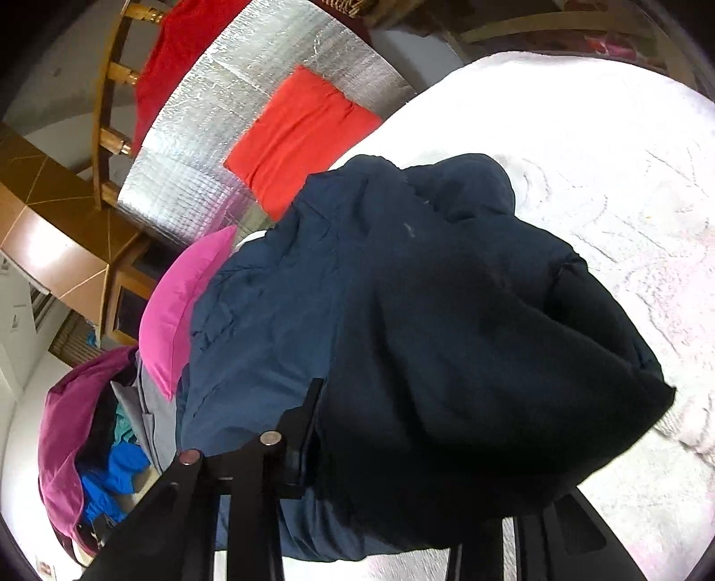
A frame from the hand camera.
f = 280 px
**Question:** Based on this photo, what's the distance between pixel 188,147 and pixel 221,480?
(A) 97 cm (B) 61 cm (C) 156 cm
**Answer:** (A) 97 cm

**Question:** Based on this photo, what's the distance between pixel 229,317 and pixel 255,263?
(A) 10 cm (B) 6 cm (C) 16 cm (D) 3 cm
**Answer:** (B) 6 cm

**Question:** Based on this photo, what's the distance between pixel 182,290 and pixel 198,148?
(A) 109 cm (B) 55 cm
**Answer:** (B) 55 cm

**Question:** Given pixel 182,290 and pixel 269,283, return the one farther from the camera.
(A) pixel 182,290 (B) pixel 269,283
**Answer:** (A) pixel 182,290

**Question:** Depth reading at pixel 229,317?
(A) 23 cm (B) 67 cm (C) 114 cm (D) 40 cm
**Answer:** (A) 23 cm

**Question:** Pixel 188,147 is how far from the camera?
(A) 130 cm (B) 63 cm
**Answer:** (B) 63 cm

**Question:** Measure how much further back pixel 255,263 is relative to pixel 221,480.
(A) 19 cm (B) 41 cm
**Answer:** (A) 19 cm

